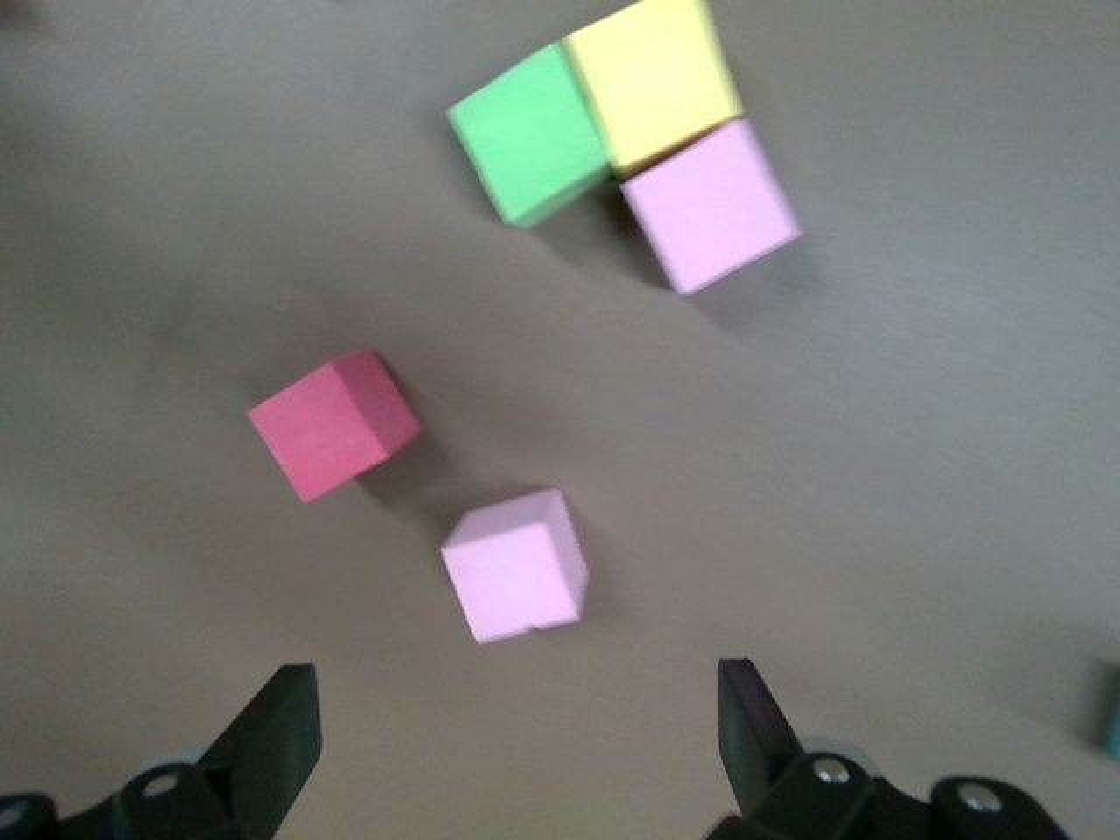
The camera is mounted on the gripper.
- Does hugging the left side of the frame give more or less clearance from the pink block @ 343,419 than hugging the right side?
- less
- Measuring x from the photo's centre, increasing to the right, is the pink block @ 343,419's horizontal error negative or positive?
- negative
